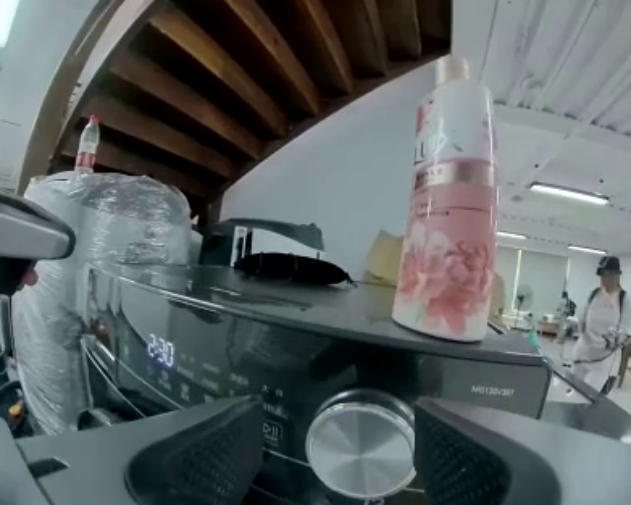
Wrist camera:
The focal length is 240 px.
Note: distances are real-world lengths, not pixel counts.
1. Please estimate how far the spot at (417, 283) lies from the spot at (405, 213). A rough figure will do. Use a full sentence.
Going straight from the spot at (417, 283) to the spot at (405, 213) covers 1498 millimetres.
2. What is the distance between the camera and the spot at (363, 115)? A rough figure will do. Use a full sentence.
The photo places the spot at (363, 115) at a depth of 1589 millimetres.
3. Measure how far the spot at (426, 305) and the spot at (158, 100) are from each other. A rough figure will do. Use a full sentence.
The estimated distance from the spot at (158, 100) to the spot at (426, 305) is 1544 millimetres.
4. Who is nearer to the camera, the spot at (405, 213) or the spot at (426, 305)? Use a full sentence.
From the camera's viewpoint, the closer of the spot at (405, 213) and the spot at (426, 305) is the spot at (426, 305).
